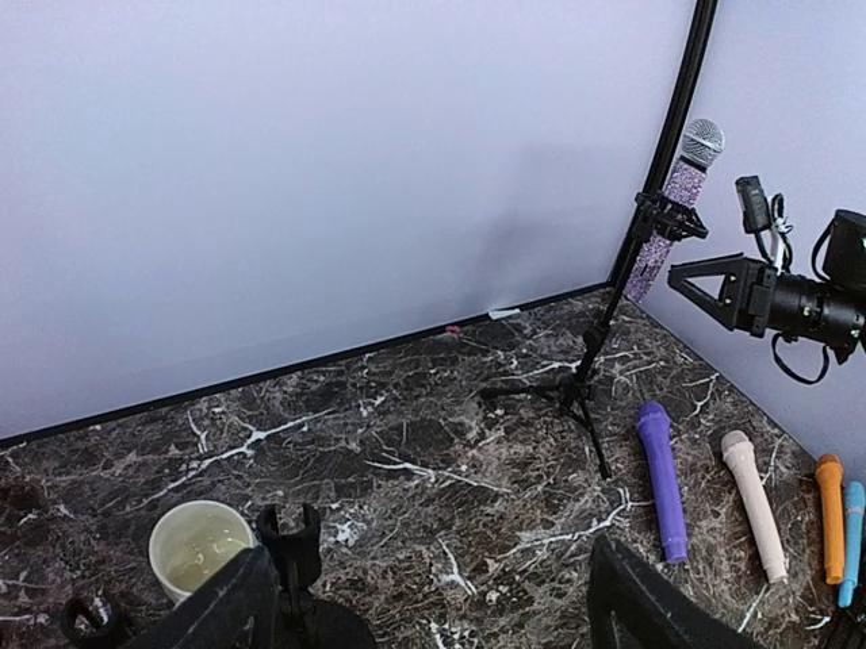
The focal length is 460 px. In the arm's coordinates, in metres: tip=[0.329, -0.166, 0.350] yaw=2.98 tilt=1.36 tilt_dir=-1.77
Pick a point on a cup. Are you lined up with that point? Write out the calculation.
Cup: at (199, 545)
Going straight down, the gripper lands: below the image
Gap right in the image ≈ -0.160 m
Gap up in the image ≈ 0.122 m
Image right, in the arm's axes = (cos(yaw), sin(yaw)) = (cos(2.98), sin(2.98)) = (-0.987, 0.161)
Image up, in the arm's axes = (-sin(yaw), cos(yaw)) = (-0.161, -0.987)
Move = gap right × image right + gap up × image up = -0.160 × (-0.987, 0.161) + 0.122 × (-0.161, -0.987) = (0.138, -0.146) m
New position = tip + move = (0.329, -0.166) + (0.138, -0.146) = (0.467, -0.312) m
Length of the move = √(0.138² + (-0.146)²) = 0.201 m
Lined up (within 0.02 m)? 0.201 ≥ 0.02, so no
